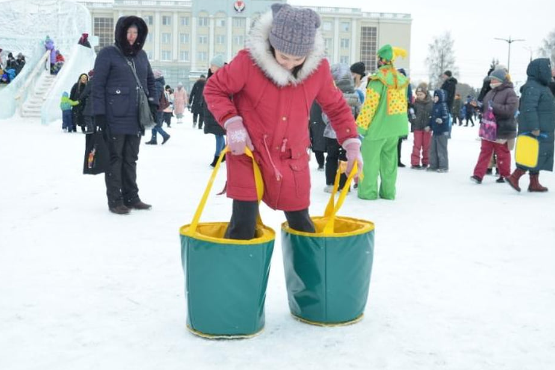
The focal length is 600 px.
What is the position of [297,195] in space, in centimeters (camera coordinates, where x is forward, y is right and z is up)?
(312, 11, -5)

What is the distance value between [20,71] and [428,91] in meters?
19.0

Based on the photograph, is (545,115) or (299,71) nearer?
(299,71)

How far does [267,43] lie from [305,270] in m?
1.17

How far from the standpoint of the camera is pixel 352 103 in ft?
25.7

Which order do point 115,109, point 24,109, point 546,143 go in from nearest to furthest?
point 115,109
point 546,143
point 24,109

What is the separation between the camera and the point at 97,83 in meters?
5.70

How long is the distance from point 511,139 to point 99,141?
5618 mm

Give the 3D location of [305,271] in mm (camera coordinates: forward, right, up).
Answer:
(3125, 142, -445)

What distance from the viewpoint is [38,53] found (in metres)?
25.5

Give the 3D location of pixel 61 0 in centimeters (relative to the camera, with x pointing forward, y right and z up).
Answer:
(3126, -1127, 961)

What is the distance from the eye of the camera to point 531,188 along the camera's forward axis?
26.2 feet

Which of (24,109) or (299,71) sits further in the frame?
(24,109)

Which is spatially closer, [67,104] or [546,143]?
[546,143]

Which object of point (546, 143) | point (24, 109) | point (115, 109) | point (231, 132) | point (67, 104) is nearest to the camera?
point (231, 132)

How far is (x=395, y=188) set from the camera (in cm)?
795

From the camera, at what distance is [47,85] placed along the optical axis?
23574mm

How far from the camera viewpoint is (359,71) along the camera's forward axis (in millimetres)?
8871

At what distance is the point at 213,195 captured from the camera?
7223mm

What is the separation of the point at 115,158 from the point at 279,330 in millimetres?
3397

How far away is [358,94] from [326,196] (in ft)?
4.92

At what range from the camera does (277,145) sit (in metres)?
3.06

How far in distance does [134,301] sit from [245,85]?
4.75 feet
